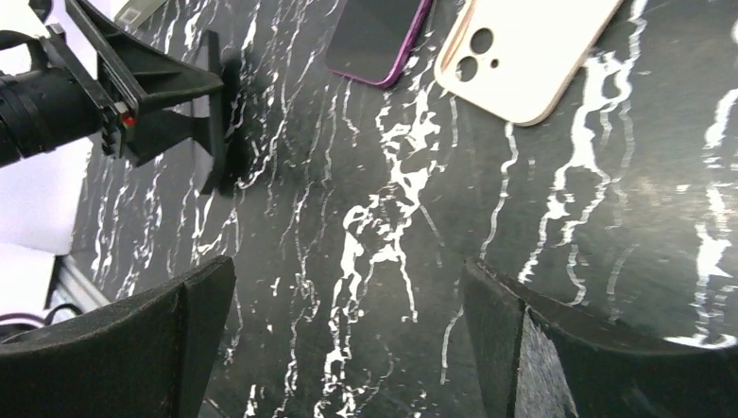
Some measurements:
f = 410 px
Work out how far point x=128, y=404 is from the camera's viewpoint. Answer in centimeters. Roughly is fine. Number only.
8

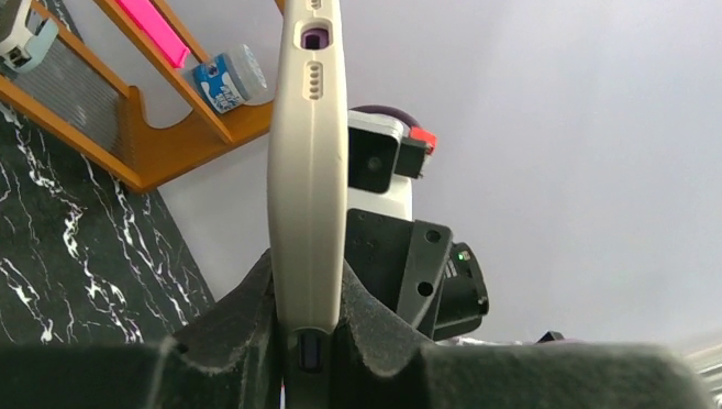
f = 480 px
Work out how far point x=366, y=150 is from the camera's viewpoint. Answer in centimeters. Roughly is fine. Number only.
28

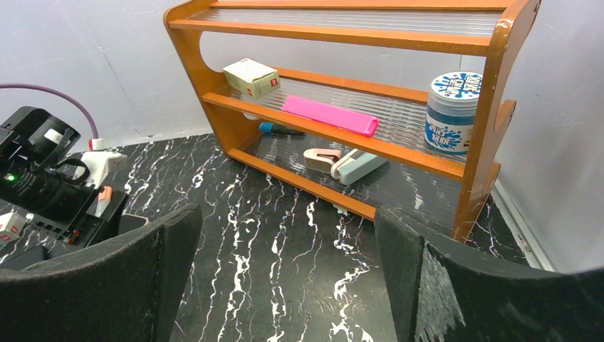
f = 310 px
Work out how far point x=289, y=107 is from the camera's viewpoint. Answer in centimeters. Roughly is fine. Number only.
46

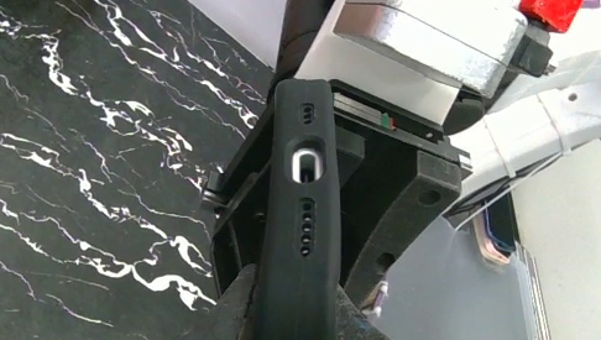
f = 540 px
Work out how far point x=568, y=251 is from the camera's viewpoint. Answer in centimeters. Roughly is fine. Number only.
275

